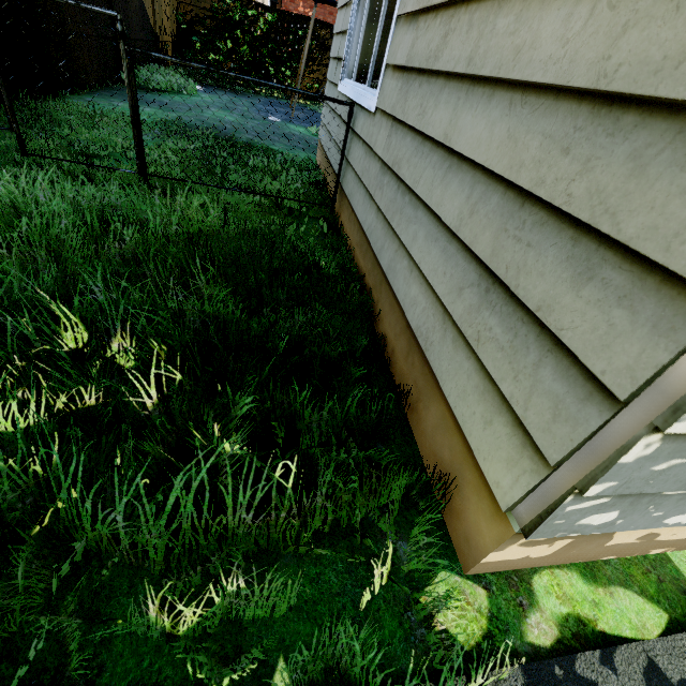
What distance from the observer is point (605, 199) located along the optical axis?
0.79m

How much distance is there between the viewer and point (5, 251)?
1.74m

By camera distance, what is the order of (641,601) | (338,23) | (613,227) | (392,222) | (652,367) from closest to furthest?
(652,367) → (613,227) → (641,601) → (392,222) → (338,23)

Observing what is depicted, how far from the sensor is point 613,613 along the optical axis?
48.4 inches

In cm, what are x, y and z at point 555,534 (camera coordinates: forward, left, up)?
(98, -61, -55)

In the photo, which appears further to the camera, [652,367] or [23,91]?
[23,91]

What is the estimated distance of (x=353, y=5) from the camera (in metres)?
3.60

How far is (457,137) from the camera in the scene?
56.1 inches

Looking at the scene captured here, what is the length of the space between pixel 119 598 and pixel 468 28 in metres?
2.36

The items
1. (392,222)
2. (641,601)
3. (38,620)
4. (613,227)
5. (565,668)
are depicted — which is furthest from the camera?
(392,222)

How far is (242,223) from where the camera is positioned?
256 centimetres

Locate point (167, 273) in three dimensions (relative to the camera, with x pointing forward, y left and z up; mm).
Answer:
(1841, 941, 371)

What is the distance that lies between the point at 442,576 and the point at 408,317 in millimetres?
1091

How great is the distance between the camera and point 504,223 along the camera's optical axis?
112 cm

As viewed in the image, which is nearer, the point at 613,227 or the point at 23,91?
the point at 613,227

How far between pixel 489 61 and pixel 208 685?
213 centimetres

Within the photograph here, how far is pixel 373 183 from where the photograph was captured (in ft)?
8.16

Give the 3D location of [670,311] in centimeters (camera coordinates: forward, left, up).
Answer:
(66, -63, 6)

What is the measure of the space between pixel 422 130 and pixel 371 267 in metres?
0.93

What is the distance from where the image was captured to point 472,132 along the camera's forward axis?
1325mm

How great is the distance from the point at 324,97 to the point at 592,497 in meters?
3.47

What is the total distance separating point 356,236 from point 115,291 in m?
1.93

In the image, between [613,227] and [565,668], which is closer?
[613,227]
